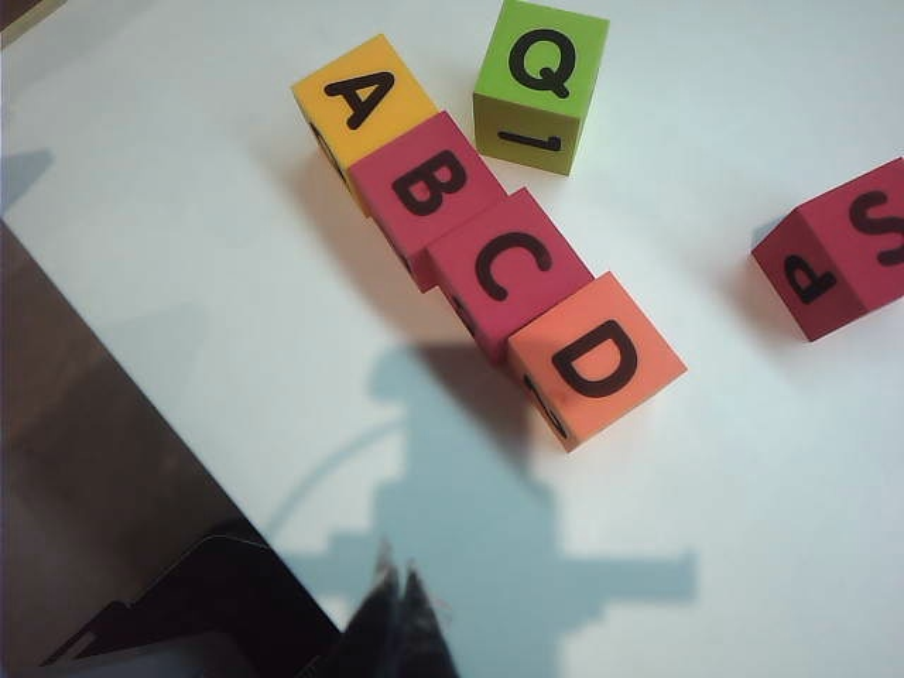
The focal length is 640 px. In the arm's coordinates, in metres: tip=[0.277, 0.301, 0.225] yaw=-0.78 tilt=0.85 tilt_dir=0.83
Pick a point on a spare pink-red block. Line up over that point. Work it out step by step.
Spare pink-red block: at (836, 247)
Spot straight below the gripper: (466, 554)
Offset right in the picture ≈ 0.147 m
Offset up in the picture ≈ 0.119 m
Picture right, in the arm's axes = (cos(yaw), sin(yaw)) = (cos(-0.78), sin(-0.78)) = (0.711, -0.703)
Picture up, in the arm's axes = (-sin(yaw), cos(yaw)) = (0.703, 0.711)
Move = offset right × picture right + offset up × picture up = 0.147 × (0.711, -0.703) + 0.119 × (0.703, 0.711) = (0.188, -0.019) m
New position = tip + move = (0.277, 0.301) + (0.188, -0.019) = (0.465, 0.282) m
Distance to move = √(0.188² + (-0.019)²) = 0.189 m
Lined up before moving (within 0.02 m)? 0.189 ≥ 0.02, so no
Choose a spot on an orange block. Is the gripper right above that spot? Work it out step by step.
Orange block: at (596, 355)
Spot straight below the gripper: (466, 554)
Offset right in the picture ≈ 0.052 m
Offset up in the picture ≈ 0.075 m
Picture right, in the arm's axes = (cos(yaw), sin(yaw)) = (cos(-0.78), sin(-0.78)) = (0.711, -0.703)
Picture up, in the arm's axes = (-sin(yaw), cos(yaw)) = (0.703, 0.711)
Move = offset right × picture right + offset up × picture up = 0.052 × (0.711, -0.703) + 0.075 × (0.703, 0.711) = (0.090, 0.017) m
New position = tip + move = (0.277, 0.301) + (0.090, 0.017) = (0.367, 0.318) m
Distance to move = √(0.090² + 0.017²) = 0.092 m
Lined up (within 0.02 m)? 0.092 ≥ 0.02, so no
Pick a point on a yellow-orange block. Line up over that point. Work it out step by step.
Yellow-orange block: at (363, 102)
Spot straight below the gripper: (466, 554)
Offset right in the picture ≈ -0.046 m
Offset up in the picture ≈ 0.190 m
Picture right, in the arm's axes = (cos(yaw), sin(yaw)) = (cos(-0.78), sin(-0.78)) = (0.711, -0.703)
Picture up, in the arm's axes = (-sin(yaw), cos(yaw)) = (0.703, 0.711)
Move = offset right × picture right + offset up × picture up = -0.046 × (0.711, -0.703) + 0.190 × (0.703, 0.711) = (0.101, 0.167) m
New position = tip + move = (0.277, 0.301) + (0.101, 0.167) = (0.378, 0.468) m
Distance to move = √(0.101² + 0.167²) = 0.195 m
Lined up before moving (within 0.02 m)? 0.195 ≥ 0.02, so no
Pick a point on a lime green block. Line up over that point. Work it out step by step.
Lime green block: at (543, 81)
Spot straight below the gripper: (466, 554)
Offset right in the picture ≈ 0.034 m
Offset up in the picture ≈ 0.198 m
Picture right, in the arm's axes = (cos(yaw), sin(yaw)) = (cos(-0.78), sin(-0.78)) = (0.711, -0.703)
Picture up, in the arm's axes = (-sin(yaw), cos(yaw)) = (0.703, 0.711)
Move = offset right × picture right + offset up × picture up = 0.034 × (0.711, -0.703) + 0.198 × (0.703, 0.711) = (0.163, 0.117) m
New position = tip + move = (0.277, 0.301) + (0.163, 0.117) = (0.440, 0.418) m
Distance to move = √(0.163² + 0.117²) = 0.201 m
Lined up before moving (within 0.02 m)? 0.201 ≥ 0.02, so no
